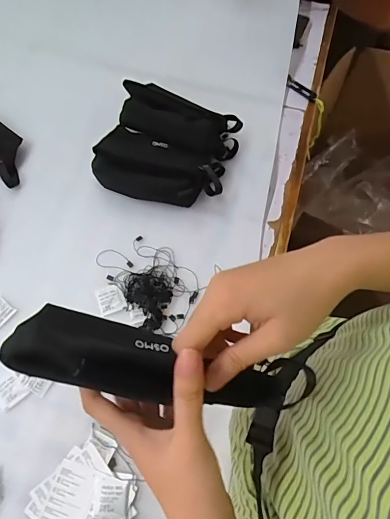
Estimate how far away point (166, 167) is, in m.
0.63
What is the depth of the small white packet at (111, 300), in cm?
58.0
